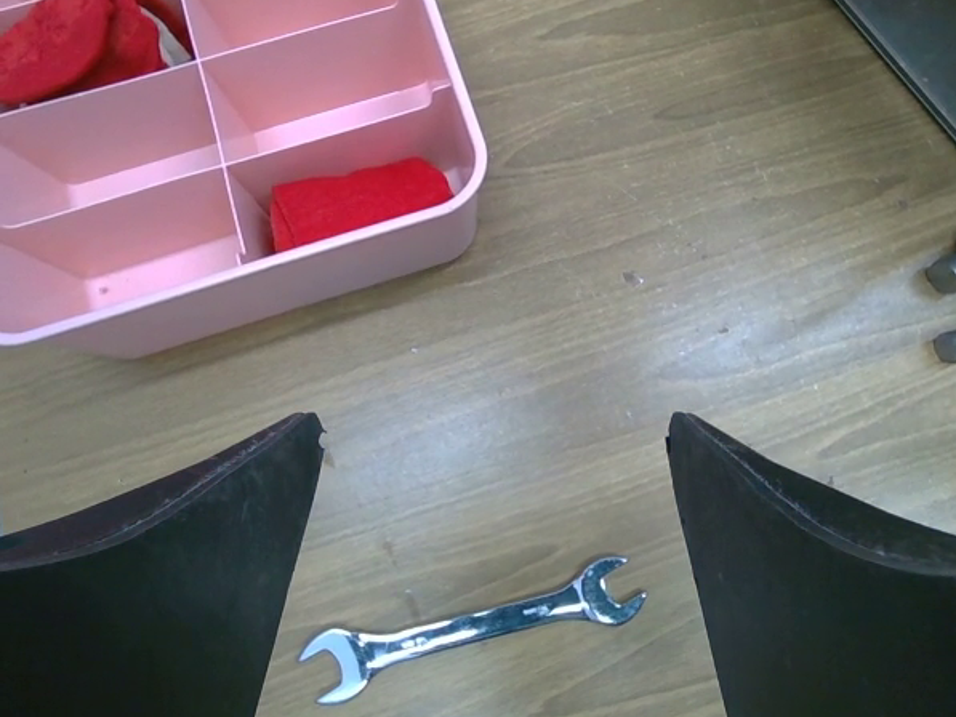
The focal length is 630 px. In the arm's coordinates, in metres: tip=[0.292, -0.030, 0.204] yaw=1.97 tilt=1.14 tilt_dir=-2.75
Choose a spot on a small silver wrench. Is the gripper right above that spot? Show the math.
Small silver wrench: at (361, 653)
Spot straight below the gripper: (503, 476)
Gap right in the image: about -0.071 m
Gap up in the image: about -0.087 m
Image right, in the arm's axes = (cos(yaw), sin(yaw)) = (cos(1.97), sin(1.97)) = (-0.389, 0.921)
Image up, in the arm's axes = (-sin(yaw), cos(yaw)) = (-0.921, -0.389)
Move = gap right * image right + gap up * image up = -0.071 * (-0.389, 0.921) + (-0.087) * (-0.921, -0.389) = (0.108, -0.032) m
Target = tip + move = (0.292, -0.030) + (0.108, -0.032) = (0.400, -0.062) m
Length of the move = sqrt(0.108^2 + (-0.032)^2) = 0.113 m
Lined up (within 0.02 m)? 0.113 >= 0.02, so no
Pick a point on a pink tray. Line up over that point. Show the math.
Pink tray: at (168, 204)
Spot straight below the gripper: (503, 476)
Gap right in the image: about -0.165 m
Gap up in the image: about 0.128 m
Image right, in the arm's axes = (cos(yaw), sin(yaw)) = (cos(1.97), sin(1.97)) = (-0.389, 0.921)
Image up, in the arm's axes = (-sin(yaw), cos(yaw)) = (-0.921, -0.389)
Move = gap right * image right + gap up * image up = -0.165 * (-0.389, 0.921) + 0.128 * (-0.921, -0.389) = (-0.054, -0.202) m
Target = tip + move = (0.292, -0.030) + (-0.054, -0.202) = (0.238, -0.232) m
Length of the move = sqrt((-0.054)^2 + (-0.202)^2) = 0.209 m
Lined up already (within 0.02 m)? 0.209 >= 0.02, so no
